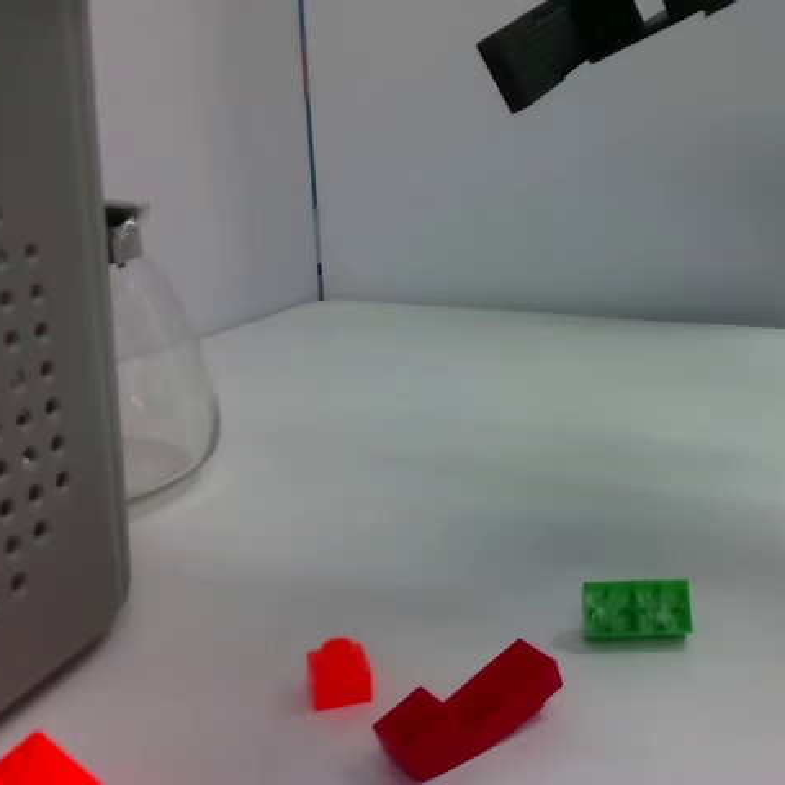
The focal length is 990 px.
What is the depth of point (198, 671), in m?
0.29
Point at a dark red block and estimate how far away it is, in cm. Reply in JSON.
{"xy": [429, 736], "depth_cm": 23.8}
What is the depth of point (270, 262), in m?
0.76
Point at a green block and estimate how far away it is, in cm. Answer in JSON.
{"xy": [622, 609], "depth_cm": 30.0}
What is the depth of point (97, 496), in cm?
28.2
